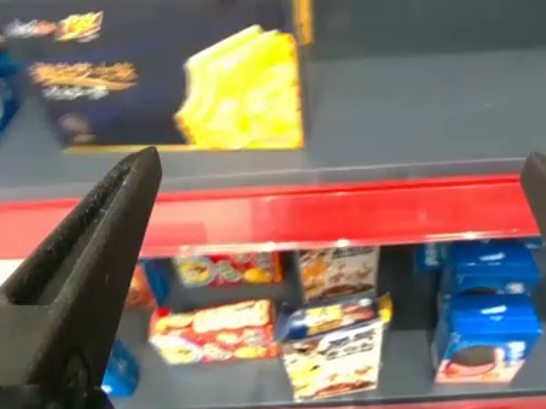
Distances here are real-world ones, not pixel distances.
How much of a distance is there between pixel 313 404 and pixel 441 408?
0.527ft

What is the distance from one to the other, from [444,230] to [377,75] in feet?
0.424

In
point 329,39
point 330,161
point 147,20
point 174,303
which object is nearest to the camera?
point 147,20

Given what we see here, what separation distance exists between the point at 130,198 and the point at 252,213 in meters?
0.175

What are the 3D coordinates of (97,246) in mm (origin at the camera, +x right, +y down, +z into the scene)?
(-34, 8, 93)

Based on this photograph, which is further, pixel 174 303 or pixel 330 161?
pixel 174 303

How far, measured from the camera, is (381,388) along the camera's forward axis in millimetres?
595

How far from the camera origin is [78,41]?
25.3 centimetres

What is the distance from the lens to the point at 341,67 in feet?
1.150

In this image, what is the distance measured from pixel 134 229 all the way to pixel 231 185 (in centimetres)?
17.4

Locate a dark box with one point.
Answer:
[164, 66]

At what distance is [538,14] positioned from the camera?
376 millimetres

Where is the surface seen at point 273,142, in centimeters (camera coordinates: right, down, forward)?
(0.1, -3.9, 29.2)

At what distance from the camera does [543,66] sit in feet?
1.083

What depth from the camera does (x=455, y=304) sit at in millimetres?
523

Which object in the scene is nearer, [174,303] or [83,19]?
[83,19]

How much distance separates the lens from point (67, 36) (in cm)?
25.0

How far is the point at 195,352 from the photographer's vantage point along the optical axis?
0.613 m
